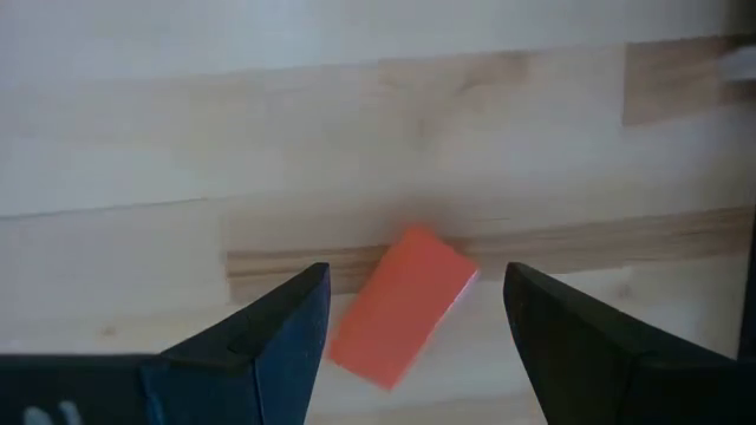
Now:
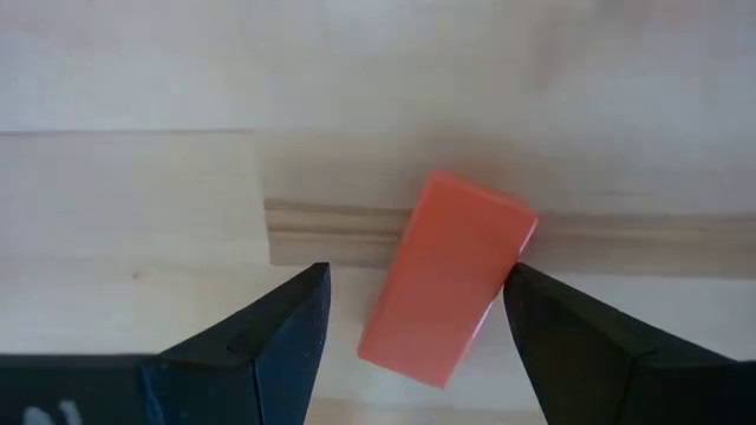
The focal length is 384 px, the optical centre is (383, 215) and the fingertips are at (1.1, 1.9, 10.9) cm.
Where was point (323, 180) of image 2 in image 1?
[275, 232]
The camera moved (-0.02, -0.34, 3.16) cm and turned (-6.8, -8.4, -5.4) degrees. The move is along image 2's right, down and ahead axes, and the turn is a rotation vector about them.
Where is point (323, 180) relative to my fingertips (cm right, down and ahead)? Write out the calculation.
Match in image 1: (275, 232)
Lens distortion: small
Corrected for the turn = (275, 232) rotated by (6.8, 8.4, 5.4) degrees = (335, 179)
Shift in x = 335 - 323 = 12 px
Pixels from centre = 335 - 383 = -48 px
Depth = (focal length * move right - pixels from centre * move ahead) / shift = (384 * (-0.02) - (-48) * 3.16) / 12 = (-7.68 - (-151.68)) / 12 = 144 / 12 = 12.0 cm
Right of the camera = (x - centre x) * depth / focal length = (323 - 383) * 12.0 / 384 = -1.9 cm
Down from the camera = (y - centre y) * depth / focal length = (180 - 215) * 12.0 / 384 = -1.1 cm
Offset = (right, down, depth) - fingertips = (-1.9, -1.1, 12.0) - (1.1, 1.9, 10.9) = (-3.0, -3.0, 1.1) cm
Between the fingers? no
